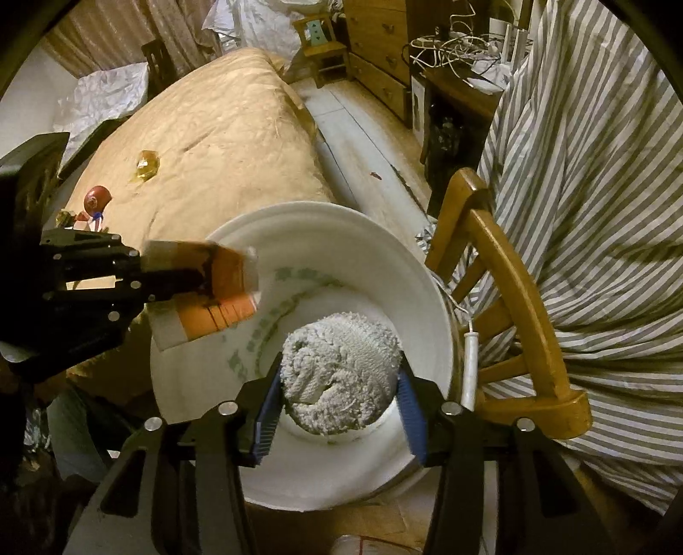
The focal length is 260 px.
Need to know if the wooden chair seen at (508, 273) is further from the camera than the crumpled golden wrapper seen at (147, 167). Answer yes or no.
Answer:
no
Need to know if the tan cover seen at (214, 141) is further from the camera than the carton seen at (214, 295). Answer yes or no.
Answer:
yes
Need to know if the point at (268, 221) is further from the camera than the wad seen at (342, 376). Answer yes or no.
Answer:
yes
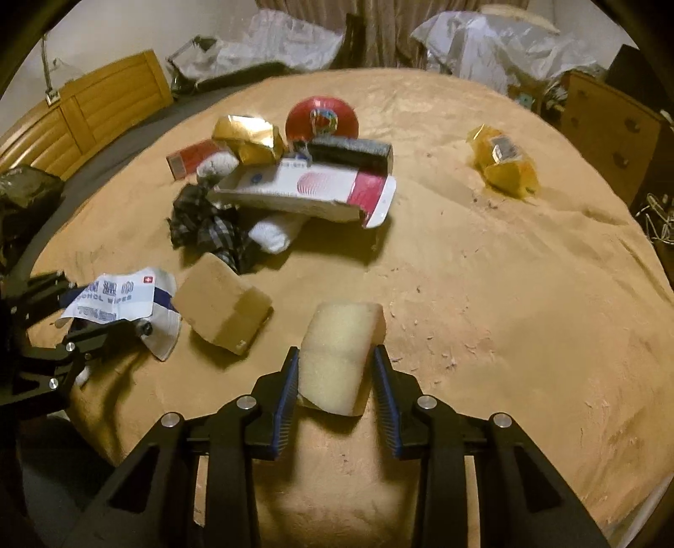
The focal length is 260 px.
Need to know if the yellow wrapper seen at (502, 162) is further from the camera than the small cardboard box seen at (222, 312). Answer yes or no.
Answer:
yes
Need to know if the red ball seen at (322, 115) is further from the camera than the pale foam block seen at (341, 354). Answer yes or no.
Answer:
yes
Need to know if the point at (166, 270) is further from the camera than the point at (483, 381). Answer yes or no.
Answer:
yes
